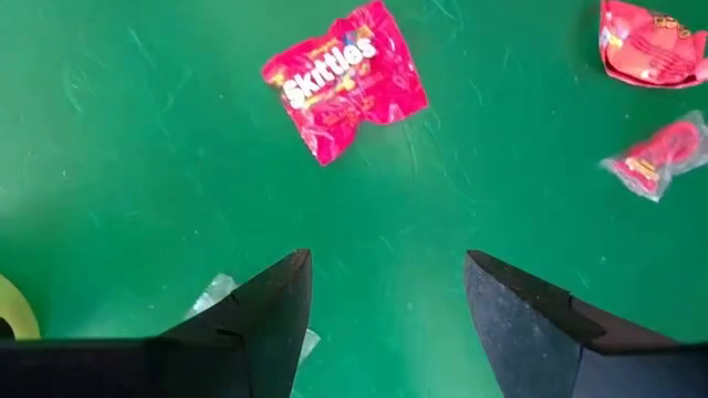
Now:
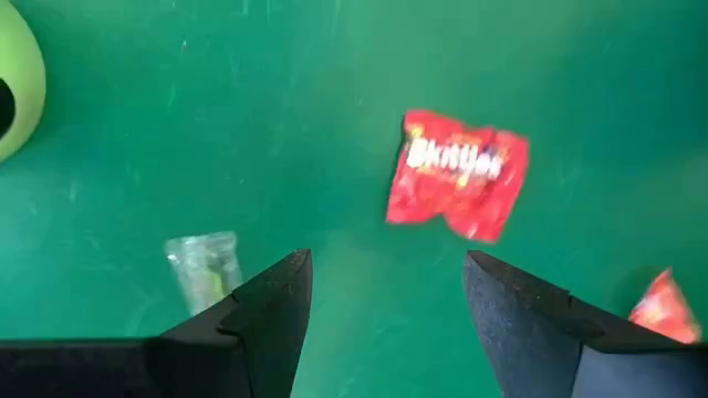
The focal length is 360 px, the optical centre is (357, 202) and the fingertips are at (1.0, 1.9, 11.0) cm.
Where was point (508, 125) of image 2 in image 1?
[351, 8]
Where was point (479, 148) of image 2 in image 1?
[339, 46]
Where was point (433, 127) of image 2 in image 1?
[287, 64]
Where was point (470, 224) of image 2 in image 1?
[389, 107]
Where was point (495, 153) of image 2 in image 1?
[356, 37]
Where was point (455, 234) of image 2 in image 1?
[386, 128]
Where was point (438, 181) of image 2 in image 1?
[330, 101]
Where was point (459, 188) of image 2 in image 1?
[352, 90]
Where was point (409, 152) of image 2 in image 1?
[288, 97]
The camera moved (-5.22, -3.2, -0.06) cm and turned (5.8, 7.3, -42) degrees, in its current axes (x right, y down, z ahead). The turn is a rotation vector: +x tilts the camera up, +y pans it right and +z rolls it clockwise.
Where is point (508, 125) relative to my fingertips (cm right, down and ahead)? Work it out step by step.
Same point in image 1: (351, 8)
Lens distortion: small
Corrected for the turn = (351, 8) rotated by (-5.8, -7.3, 42) degrees = (422, 79)
Shift in x = 422 - 508 = -86 px
Pixels from centre = 422 - 357 = 65 px
Depth = (focal length × move right - pixels from centre × move ahead) / shift = (360 × (-5.22) - 65 × (-0.06)) / (-86) = (-1879.2 - (-3.9)) / (-86) = -1875.3 / (-86) = 21.8 cm
Right of the camera = (x - centre x) × depth / focal length = (508 - 357) × 21.8 / 360 = 9.1 cm
Down from the camera = (y - centre y) × depth / focal length = (125 - 202) × 21.8 / 360 = -4.7 cm
From the fingertips = (right, down, depth) - fingertips = (9.1, -4.7, 21.8) - (1.0, 1.9, 11.0) = (8.1, -6.6, 10.8) cm
Between the fingers? no
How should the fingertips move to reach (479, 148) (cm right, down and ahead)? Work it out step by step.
Same point in image 1: (339, 46)
Lens distortion: small
Corrected for the turn = (339, 46) rotated by (-5.8, -7.3, 42) degrees = (391, 96)
Shift in x = 391 - 479 = -88 px
Pixels from centre = 391 - 357 = 34 px
Depth = (focal length × move right - pixels from centre × move ahead) / shift = (360 × (-5.22) - 34 × (-0.06)) / (-88) = (-1879.2 - (-2.04)) / (-88) = -1877.16 / (-88) = 21.3 cm
Right of the camera = (x - centre x) × depth / focal length = (479 - 357) × 21.3 / 360 = 7.2 cm
Down from the camera = (y - centre y) × depth / focal length = (148 - 202) × 21.3 / 360 = -3.2 cm
From the fingertips = (right, down, depth) - fingertips = (7.2, -3.2, 21.3) - (1.0, 1.9, 11.0) = (6.2, -5.1, 10.3) cm
Between the fingers? no
